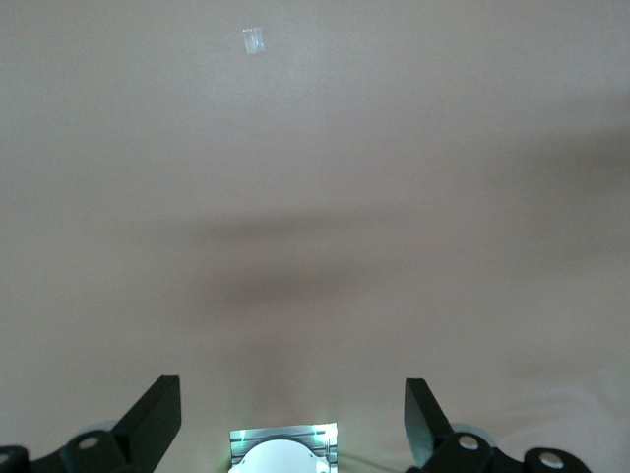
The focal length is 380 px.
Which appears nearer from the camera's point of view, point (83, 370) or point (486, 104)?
point (486, 104)

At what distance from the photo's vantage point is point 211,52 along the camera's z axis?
0.511 m

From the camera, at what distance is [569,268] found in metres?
0.650

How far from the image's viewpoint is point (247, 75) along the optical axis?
523mm

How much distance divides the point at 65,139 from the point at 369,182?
0.438 m

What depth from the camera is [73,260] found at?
58.0cm

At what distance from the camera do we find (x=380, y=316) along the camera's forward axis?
64.9 centimetres

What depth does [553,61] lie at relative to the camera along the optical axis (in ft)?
1.800

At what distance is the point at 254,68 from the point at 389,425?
0.657m

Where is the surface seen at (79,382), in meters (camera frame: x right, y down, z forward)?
(-0.406, 0.241, 0.643)

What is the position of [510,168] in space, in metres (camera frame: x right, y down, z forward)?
(0.300, -0.113, 0.591)

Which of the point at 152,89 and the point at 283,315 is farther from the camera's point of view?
the point at 283,315

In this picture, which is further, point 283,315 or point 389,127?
point 283,315

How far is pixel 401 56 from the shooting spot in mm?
531

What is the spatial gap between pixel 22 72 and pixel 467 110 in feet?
2.015

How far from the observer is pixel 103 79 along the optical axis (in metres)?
0.510

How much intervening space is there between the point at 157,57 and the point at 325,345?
506mm
